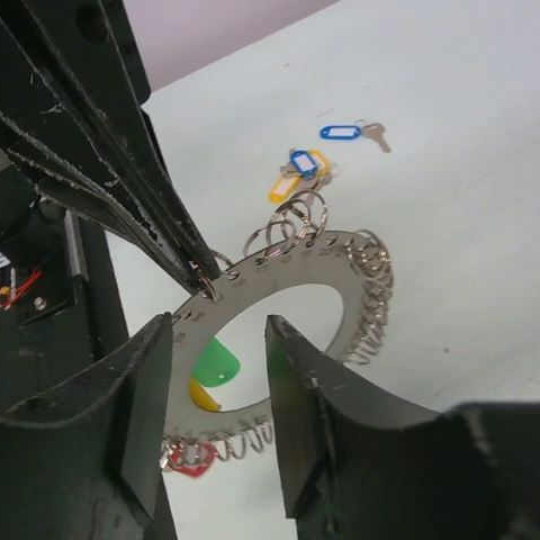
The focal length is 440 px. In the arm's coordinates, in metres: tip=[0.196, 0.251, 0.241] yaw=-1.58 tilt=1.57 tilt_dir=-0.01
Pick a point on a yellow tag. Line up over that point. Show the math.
Yellow tag: pixel (286, 185)
Going straight down, the gripper lands at: (309, 484)
Offset right in the image ~ 0.014 m, after correcting for the viewing angle (in raw pixels, the point is left of the landing spot)
Offset up in the image ~ 0.310 m
Image right, in the arm's axes = (cos(yaw), sin(yaw)) = (cos(-1.58), sin(-1.58)) = (-0.009, -1.000)
Image up, in the arm's axes = (-sin(yaw), cos(yaw)) = (1.000, -0.009)
Move = offset right * image right + offset up * image up = 0.014 * (-0.009, -1.000) + 0.310 * (1.000, -0.009) = (0.310, -0.017) m
Target = tip + move = (0.196, 0.251) + (0.310, -0.017) = (0.506, 0.234) m
Length of the move = sqrt(0.310**2 + (-0.017)**2) = 0.310 m
Lined up to begin with (within 0.02 m)? 0.310 >= 0.02, so no
